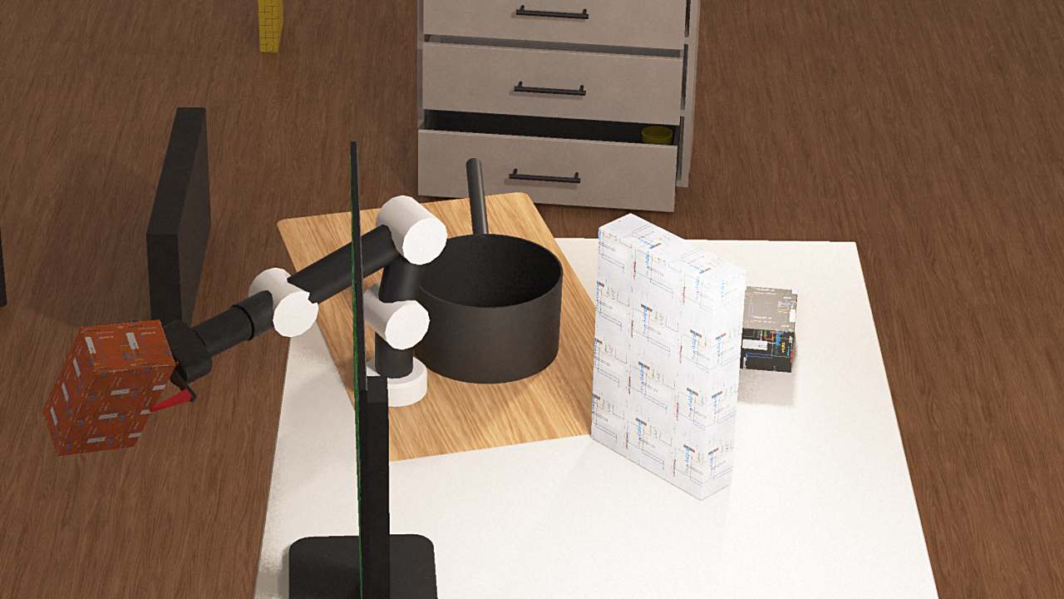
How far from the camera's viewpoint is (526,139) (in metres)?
5.511

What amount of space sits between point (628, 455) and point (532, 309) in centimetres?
24.5

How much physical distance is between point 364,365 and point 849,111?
354.2 centimetres

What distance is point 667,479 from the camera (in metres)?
3.265

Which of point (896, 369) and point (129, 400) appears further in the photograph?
point (896, 369)

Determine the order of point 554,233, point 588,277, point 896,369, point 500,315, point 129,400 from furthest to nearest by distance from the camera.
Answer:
point 554,233 > point 896,369 > point 588,277 > point 500,315 > point 129,400

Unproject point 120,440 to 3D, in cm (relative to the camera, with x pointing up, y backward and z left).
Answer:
(-17.1, -322.6, 49.9)

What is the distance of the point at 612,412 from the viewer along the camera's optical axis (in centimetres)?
330.1

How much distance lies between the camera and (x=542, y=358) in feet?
11.403

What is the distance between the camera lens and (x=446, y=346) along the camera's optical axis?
3441 mm

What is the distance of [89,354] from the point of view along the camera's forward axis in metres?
3.083

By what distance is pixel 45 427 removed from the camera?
482.9cm

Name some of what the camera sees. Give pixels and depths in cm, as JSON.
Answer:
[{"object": "pot", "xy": [490, 284], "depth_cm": 360.1}]

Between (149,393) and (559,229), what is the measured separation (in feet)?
7.983

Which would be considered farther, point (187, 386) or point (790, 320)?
point (790, 320)

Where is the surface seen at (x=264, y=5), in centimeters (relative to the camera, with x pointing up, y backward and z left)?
(68.3, -617.6, 62.1)

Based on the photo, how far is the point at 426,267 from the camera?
139.35 inches

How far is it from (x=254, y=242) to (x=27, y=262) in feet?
1.504
